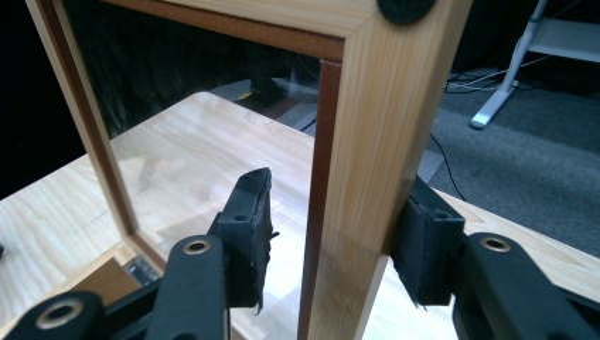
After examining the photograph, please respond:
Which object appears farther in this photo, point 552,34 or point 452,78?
point 452,78

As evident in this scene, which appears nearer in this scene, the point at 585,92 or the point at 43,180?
the point at 43,180

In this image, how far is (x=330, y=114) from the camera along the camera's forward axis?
71mm

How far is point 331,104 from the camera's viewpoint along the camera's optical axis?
0.069 meters

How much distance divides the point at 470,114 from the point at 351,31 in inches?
68.92

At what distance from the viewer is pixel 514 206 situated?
1.142m

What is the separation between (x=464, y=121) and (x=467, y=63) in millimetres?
540

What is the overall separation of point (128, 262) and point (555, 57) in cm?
207.3

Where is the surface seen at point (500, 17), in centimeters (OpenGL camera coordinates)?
(106.2, 80.5, -161.4)

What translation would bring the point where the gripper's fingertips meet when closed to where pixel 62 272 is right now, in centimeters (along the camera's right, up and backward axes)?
(-27.7, -11.0, -23.4)

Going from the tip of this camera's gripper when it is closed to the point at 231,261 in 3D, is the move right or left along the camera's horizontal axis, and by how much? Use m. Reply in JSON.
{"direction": "left", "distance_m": 0.025}

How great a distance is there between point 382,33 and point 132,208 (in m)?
0.257

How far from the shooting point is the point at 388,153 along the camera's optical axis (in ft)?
0.217

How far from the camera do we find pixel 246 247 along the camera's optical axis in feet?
0.237

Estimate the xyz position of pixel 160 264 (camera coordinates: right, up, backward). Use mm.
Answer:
(-113, -77, -250)

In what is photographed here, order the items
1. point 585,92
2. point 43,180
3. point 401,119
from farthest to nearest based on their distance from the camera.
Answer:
1. point 585,92
2. point 43,180
3. point 401,119

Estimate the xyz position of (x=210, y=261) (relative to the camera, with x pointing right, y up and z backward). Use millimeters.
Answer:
(-18, -19, -62)

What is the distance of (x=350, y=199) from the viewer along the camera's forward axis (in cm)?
7.7

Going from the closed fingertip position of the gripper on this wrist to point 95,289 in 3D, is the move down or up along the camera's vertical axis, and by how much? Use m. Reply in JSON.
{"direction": "down", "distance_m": 0.099}

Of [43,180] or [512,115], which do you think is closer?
[43,180]

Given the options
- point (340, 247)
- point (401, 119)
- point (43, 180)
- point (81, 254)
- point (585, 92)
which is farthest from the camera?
point (585, 92)

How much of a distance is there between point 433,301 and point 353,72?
0.194 ft

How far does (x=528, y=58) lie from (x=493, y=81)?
0.187 meters

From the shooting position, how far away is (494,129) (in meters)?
1.459

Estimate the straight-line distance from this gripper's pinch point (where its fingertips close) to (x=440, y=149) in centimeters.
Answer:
143.3

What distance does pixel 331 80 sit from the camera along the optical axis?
67 millimetres

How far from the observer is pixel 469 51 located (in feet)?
5.899
